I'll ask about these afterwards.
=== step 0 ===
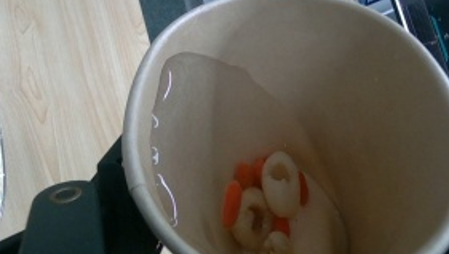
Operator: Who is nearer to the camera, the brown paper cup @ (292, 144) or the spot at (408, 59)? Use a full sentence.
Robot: Depth-wise, of the brown paper cup @ (292, 144) and the spot at (408, 59), the nearer is the spot at (408, 59).
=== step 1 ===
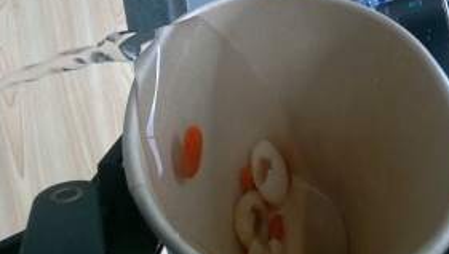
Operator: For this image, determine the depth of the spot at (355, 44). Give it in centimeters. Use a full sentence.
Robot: Relative to the camera, the spot at (355, 44) sits at a depth of 11.1 centimetres.
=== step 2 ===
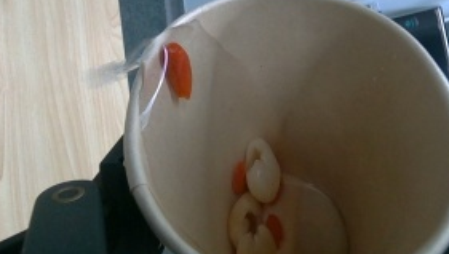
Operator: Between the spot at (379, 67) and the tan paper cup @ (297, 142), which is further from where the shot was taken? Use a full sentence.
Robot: Of the tan paper cup @ (297, 142) and the spot at (379, 67), the one sitting further away is the tan paper cup @ (297, 142).
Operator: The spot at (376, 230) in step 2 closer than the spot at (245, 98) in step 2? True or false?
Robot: True.
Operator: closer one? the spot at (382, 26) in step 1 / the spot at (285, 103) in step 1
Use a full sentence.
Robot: Of the spot at (382, 26) in step 1 and the spot at (285, 103) in step 1, the camera is closer to the spot at (382, 26) in step 1.
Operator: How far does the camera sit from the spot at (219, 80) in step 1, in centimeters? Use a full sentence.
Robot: From the lens, the spot at (219, 80) in step 1 is about 12.1 centimetres away.
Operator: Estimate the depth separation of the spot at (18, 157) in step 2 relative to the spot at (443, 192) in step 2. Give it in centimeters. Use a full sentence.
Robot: The distance from the camera to the spot at (18, 157) in step 2 exceeds that to the spot at (443, 192) in step 2 by 29.2 centimetres.
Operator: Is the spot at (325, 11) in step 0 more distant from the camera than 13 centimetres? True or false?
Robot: False.
